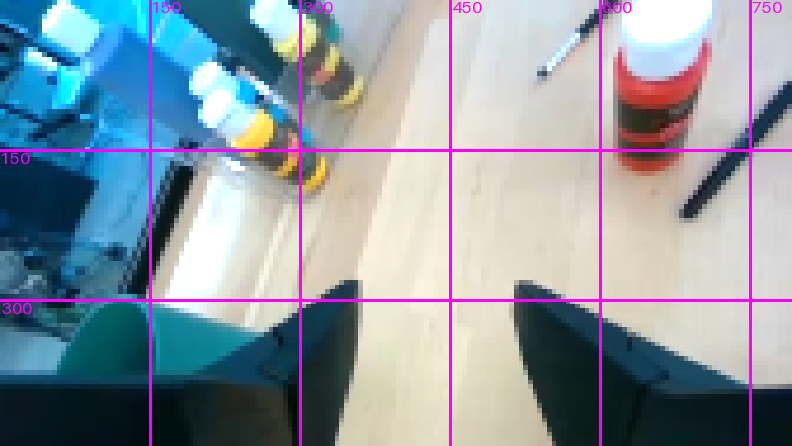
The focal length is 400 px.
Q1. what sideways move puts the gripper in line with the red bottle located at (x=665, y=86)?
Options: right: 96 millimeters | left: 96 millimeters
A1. right: 96 millimeters

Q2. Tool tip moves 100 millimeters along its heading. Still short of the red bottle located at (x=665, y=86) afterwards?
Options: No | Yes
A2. No

